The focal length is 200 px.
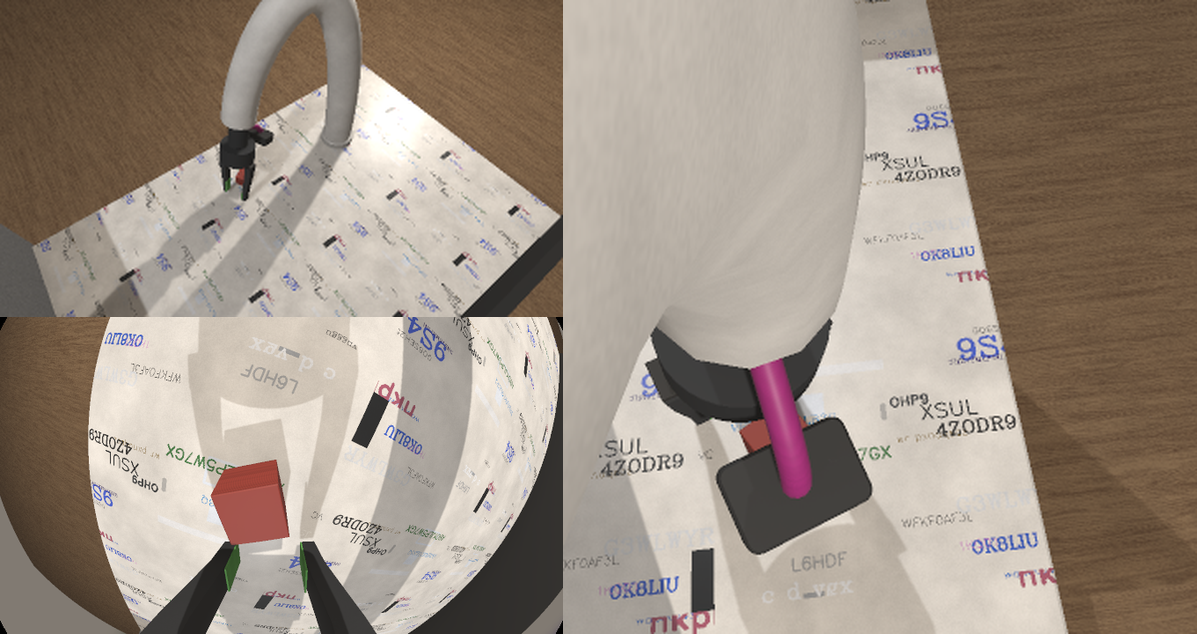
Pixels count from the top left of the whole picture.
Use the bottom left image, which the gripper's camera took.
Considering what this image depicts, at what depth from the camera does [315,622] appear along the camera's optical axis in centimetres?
22.8

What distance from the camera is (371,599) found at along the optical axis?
212 millimetres

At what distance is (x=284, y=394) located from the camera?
0.106 metres

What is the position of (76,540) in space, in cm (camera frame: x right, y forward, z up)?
(-180.9, 99.2, -57.2)

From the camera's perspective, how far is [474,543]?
195mm

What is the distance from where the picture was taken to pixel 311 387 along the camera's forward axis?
0.105 m

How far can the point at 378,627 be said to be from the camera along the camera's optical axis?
276mm

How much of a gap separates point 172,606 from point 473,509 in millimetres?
305

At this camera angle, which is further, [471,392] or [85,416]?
[85,416]

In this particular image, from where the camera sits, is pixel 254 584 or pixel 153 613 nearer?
pixel 254 584

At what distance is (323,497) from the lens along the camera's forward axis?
0.136 meters

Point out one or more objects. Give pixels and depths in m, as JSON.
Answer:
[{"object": "block", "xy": [251, 503], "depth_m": 0.095}]

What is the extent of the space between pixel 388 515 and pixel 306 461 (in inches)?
3.51

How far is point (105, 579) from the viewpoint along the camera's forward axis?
1.204 meters

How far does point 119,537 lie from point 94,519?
1376mm

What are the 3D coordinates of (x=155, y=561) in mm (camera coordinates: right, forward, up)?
(-129, 161, -89)

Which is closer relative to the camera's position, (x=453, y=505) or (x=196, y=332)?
(x=196, y=332)

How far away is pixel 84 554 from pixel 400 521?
2.269 m
